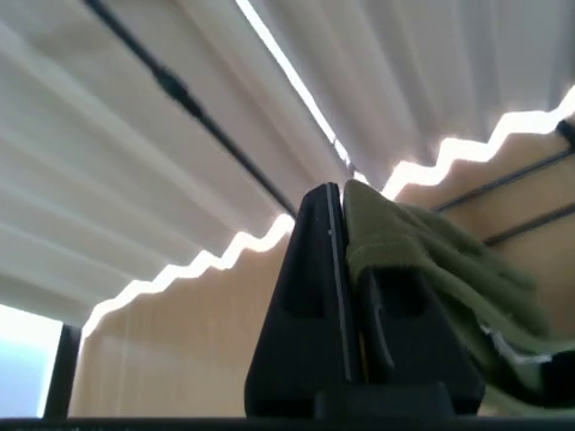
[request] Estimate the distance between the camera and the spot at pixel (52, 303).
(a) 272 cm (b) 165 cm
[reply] (b) 165 cm
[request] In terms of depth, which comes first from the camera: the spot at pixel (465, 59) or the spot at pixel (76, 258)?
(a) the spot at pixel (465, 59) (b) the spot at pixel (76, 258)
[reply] (a) the spot at pixel (465, 59)
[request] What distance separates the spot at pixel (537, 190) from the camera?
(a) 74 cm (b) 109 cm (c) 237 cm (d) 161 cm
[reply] (b) 109 cm
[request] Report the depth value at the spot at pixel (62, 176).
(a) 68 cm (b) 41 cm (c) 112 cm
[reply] (c) 112 cm
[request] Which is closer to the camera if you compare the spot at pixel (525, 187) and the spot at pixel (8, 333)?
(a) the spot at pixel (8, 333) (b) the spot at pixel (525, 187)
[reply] (b) the spot at pixel (525, 187)
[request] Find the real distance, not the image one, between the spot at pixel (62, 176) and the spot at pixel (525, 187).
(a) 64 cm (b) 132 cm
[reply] (b) 132 cm
